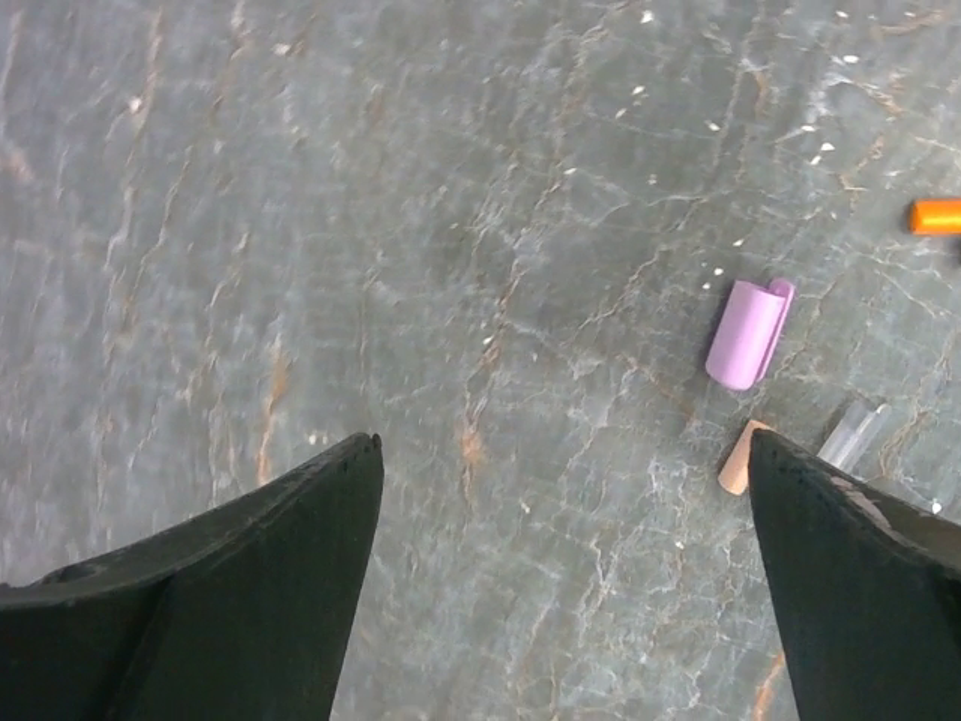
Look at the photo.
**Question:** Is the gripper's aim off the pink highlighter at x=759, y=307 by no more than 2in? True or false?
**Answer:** False.

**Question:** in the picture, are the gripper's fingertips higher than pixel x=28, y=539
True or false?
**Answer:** True.

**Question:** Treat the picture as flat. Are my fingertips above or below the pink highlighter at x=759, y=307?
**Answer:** Below.

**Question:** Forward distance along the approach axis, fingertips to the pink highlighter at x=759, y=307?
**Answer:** About 88mm.

